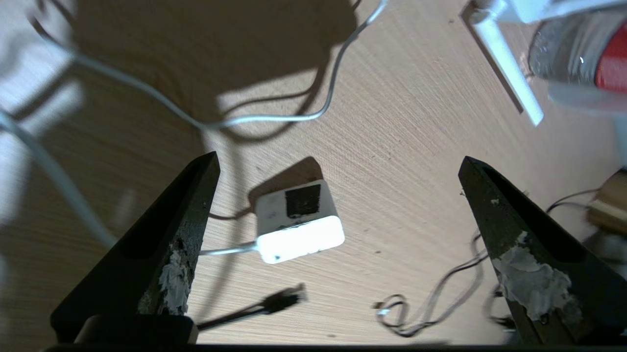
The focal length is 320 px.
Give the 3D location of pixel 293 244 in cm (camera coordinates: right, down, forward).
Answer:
(-1.4, 4.3, 21.4)

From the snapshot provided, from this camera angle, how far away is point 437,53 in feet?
0.896

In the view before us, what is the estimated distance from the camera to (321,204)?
21.8 cm

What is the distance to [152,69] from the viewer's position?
171mm

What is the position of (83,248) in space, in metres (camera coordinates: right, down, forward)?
(-0.139, 0.041, 0.190)

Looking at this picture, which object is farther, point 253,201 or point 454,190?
point 454,190

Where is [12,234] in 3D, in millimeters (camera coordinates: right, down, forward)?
(-162, 29, 170)

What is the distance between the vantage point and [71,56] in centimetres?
15.2

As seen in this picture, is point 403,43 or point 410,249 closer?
point 403,43

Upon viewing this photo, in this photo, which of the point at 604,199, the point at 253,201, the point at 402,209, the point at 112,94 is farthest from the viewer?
the point at 604,199

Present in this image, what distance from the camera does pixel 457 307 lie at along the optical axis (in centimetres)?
51.9

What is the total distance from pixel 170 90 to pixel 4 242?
120mm

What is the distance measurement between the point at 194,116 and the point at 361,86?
12.6cm

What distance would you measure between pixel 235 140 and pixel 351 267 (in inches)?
7.44

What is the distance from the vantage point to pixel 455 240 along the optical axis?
42.5cm

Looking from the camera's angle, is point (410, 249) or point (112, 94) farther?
point (410, 249)

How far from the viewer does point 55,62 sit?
15.0cm

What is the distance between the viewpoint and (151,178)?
193mm

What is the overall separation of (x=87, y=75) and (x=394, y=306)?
0.397 m

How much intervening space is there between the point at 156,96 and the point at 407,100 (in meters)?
0.198

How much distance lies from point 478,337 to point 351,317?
0.410 meters

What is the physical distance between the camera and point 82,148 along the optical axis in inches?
6.65

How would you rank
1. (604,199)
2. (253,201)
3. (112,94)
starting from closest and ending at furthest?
(112,94), (253,201), (604,199)
